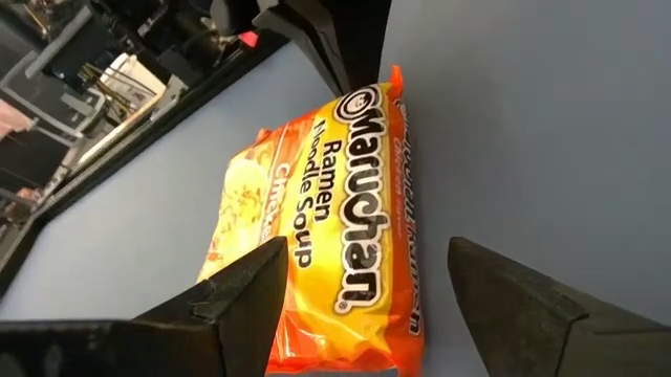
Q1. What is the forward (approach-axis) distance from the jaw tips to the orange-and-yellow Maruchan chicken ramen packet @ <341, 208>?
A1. About 0.02 meters.

